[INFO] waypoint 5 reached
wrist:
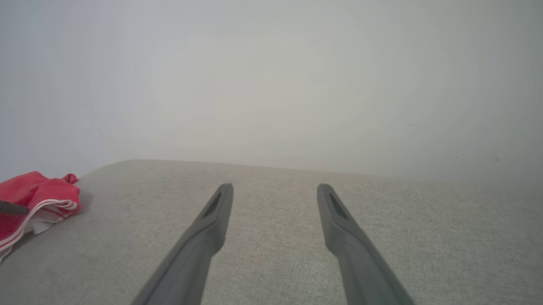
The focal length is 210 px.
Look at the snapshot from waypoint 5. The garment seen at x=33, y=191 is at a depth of 319 mm.
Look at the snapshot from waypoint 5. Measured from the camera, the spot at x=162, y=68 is 530 mm away.
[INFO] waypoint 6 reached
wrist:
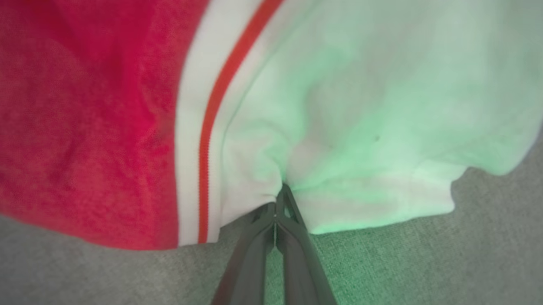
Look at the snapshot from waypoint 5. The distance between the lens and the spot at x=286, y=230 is 244 mm.
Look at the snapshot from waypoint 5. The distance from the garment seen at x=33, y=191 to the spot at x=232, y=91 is 387 mm.
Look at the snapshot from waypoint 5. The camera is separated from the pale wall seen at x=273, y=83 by 452 mm.
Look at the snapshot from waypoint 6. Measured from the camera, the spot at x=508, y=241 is 120 mm away.
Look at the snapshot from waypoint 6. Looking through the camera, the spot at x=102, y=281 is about 89 mm away.
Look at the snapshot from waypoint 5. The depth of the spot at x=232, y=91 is 494 mm.
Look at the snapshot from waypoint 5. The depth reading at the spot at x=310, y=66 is 413 mm.
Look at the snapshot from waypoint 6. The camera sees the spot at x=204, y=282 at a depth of 94 mm.
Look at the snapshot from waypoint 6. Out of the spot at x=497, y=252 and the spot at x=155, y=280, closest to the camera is the spot at x=155, y=280.
